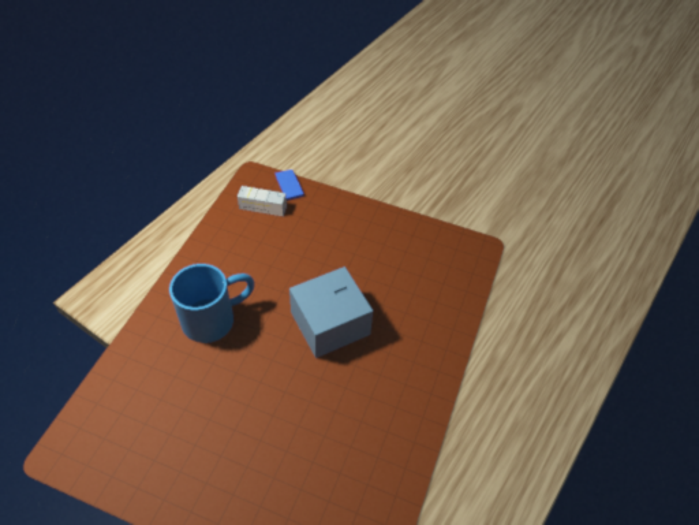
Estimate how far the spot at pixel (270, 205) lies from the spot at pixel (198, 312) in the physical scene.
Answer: 23.9 centimetres
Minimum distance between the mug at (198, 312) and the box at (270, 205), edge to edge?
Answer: 15.4 centimetres
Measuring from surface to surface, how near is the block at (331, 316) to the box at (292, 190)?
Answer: 18.8 centimetres
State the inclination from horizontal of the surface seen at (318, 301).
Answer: 0°
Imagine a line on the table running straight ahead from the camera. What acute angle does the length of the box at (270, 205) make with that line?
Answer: 81°
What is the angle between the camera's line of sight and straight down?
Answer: 38°
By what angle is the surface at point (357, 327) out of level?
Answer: 90°
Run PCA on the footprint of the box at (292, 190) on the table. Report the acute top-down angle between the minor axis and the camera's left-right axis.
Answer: 23°
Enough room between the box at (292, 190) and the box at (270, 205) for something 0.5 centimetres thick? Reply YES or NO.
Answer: YES
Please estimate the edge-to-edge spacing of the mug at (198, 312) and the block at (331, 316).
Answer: 4.9 centimetres
